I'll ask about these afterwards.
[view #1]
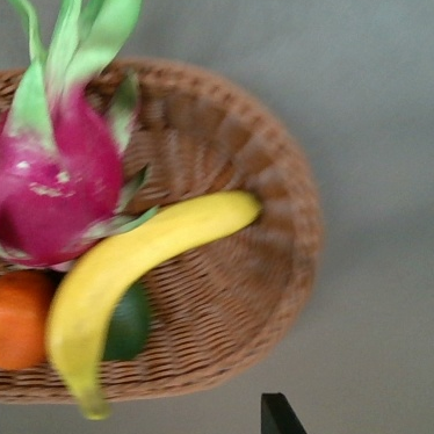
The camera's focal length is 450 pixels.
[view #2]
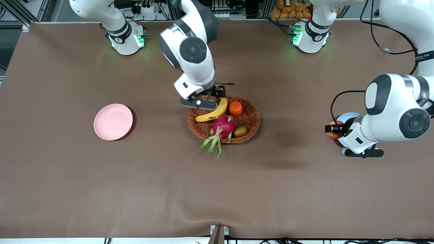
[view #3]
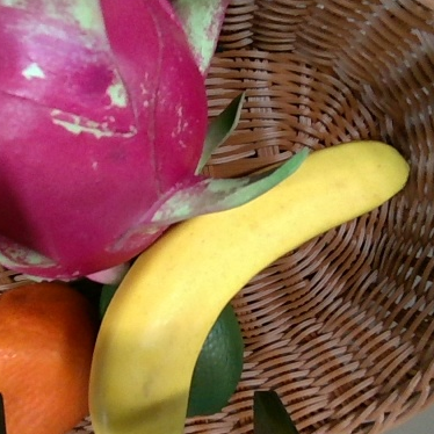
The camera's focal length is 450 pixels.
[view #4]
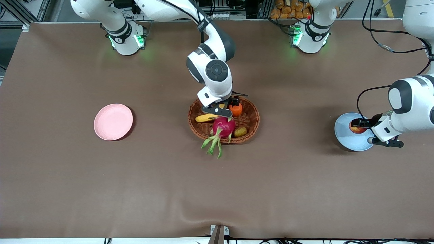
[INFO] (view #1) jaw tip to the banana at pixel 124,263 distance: 0.131 meters
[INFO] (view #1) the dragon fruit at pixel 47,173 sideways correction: Left by 0.048 meters
